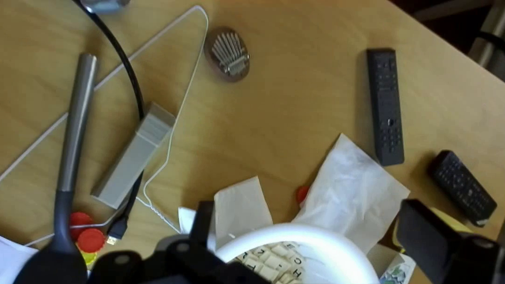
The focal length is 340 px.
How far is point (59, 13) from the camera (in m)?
0.389
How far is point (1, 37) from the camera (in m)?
0.376
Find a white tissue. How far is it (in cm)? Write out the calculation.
Location: (355, 196)
Endpoints: (316, 177), (391, 222)
Size in the image = sqrt((391 - 316)^2 + (222 - 177)^2) = 87 px
True size: about 14.0 cm
Distance = focal length * true size / size in the image = 340 * 14.0 / 87 = 54.7 cm
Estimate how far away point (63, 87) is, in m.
0.401
